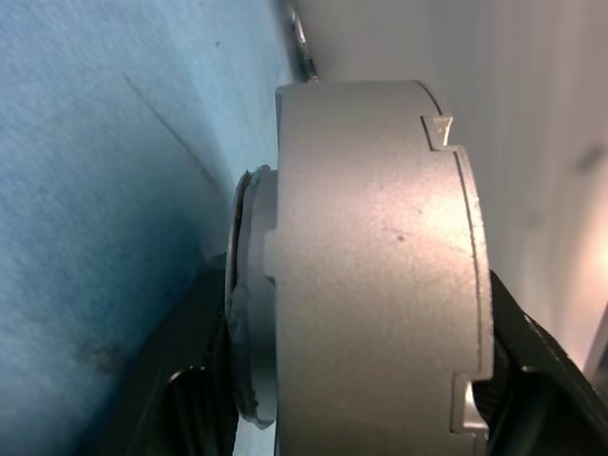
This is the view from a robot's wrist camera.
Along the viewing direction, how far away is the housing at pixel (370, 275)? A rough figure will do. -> 60 millimetres.
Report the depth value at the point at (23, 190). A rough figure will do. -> It's 67 millimetres away.
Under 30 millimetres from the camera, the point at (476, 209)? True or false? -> false
